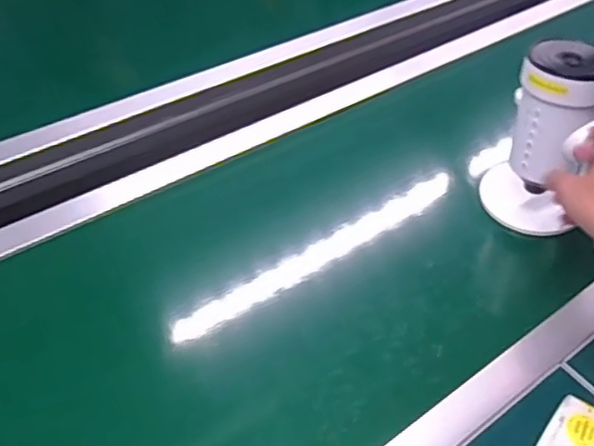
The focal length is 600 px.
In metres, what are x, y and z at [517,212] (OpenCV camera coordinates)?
(0.256, -0.012, 0.670)

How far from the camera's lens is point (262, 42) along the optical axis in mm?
1692

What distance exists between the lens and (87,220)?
135.3cm

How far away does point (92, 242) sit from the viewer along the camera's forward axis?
139.6cm

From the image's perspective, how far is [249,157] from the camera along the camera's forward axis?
1.55m

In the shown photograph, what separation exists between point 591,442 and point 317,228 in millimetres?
1233

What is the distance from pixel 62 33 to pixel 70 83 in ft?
0.35

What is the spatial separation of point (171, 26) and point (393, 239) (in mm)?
1164

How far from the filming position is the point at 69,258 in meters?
1.37

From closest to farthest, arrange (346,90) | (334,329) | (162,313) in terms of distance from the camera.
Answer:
1. (334,329)
2. (162,313)
3. (346,90)

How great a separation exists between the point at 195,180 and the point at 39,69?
40.5 centimetres

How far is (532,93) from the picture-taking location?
58.8 cm

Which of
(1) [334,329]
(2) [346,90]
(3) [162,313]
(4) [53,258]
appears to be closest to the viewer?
(1) [334,329]

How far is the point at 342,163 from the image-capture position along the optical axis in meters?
1.67

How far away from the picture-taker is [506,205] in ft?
2.22

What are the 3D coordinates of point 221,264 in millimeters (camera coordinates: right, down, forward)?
(-174, 106, 1497)

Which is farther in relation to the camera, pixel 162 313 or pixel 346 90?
pixel 346 90

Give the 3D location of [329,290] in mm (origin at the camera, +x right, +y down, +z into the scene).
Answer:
(35, 70, 611)

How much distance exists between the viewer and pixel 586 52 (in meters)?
0.58

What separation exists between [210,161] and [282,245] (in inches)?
10.86

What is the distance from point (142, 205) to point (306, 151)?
1.449 ft

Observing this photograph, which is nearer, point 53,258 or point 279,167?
point 53,258
